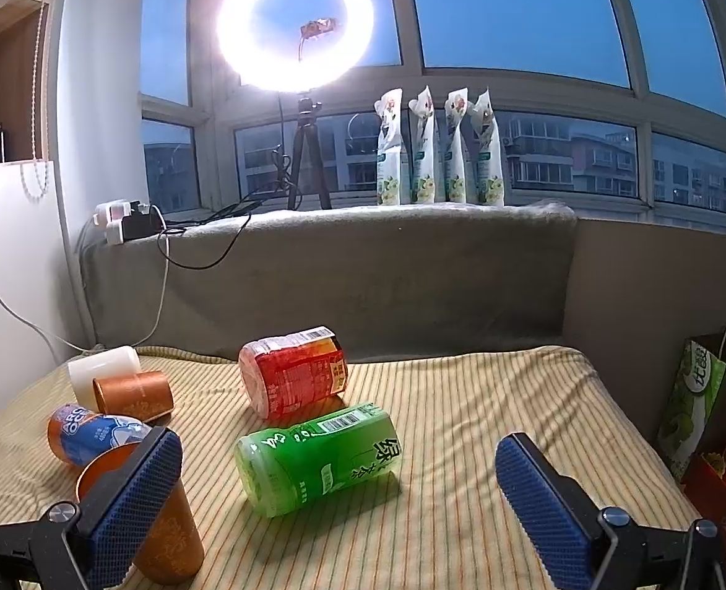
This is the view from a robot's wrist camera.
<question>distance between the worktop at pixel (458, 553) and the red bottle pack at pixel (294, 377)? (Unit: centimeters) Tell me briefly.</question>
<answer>Somewhere around 22.3 centimetres.</answer>
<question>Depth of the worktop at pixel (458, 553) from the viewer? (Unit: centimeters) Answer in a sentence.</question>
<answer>Its depth is about 20.4 centimetres.</answer>
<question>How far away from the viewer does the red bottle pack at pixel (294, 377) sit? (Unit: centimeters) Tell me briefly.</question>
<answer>35.9 centimetres from the camera.</answer>
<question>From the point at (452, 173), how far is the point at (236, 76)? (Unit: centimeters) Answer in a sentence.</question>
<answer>It's about 97.5 centimetres.</answer>
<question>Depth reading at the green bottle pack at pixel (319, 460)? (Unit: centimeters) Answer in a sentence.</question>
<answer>The depth is 24.5 centimetres.</answer>
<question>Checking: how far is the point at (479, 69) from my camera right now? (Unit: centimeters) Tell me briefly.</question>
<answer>Roughly 112.4 centimetres from the viewpoint.</answer>
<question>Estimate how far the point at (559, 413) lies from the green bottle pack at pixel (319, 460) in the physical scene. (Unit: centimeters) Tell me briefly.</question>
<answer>Looks like 25.0 centimetres.</answer>
